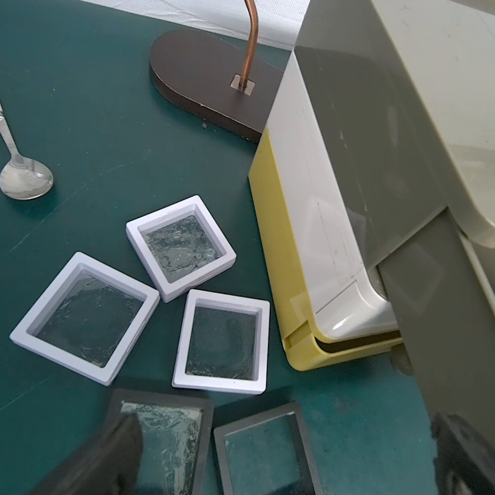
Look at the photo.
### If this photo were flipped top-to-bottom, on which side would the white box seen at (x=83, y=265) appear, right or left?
left

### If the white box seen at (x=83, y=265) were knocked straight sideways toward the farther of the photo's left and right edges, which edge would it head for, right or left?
right

